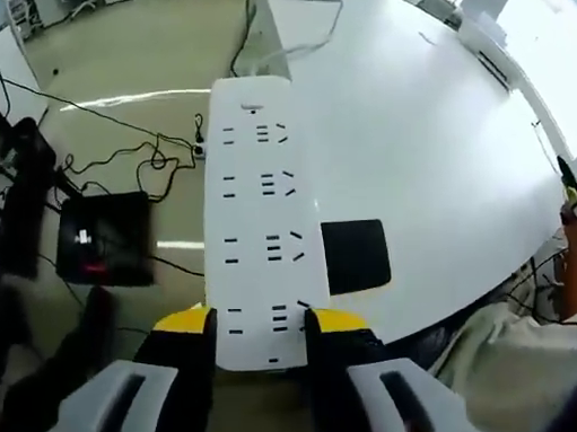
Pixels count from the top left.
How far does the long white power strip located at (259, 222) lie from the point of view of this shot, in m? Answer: 0.144 metres
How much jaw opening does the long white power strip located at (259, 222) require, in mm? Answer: 70 millimetres
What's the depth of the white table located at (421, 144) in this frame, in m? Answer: 0.213 metres
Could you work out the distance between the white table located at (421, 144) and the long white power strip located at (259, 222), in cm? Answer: 20.9 centimetres
